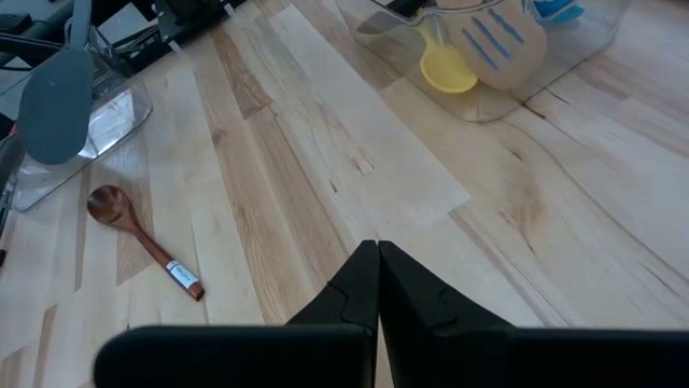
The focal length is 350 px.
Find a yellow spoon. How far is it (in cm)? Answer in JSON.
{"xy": [448, 74], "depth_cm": 29.5}
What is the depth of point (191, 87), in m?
0.488
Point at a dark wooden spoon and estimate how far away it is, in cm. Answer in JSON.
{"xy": [111, 209], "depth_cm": 38.1}
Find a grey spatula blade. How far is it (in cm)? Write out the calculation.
Position in the image: (56, 96)
Edge pixels: (47, 164), (62, 51)
Apparent size = sqrt((62 - 47)**2 + (164 - 51)**2) = 114 px
True size ~ 12.8 cm
Depth = focal length * true size / apparent size = 350 * 12.8 / 114 = 39.3 cm
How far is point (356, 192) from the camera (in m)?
0.288
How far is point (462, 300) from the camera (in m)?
0.066
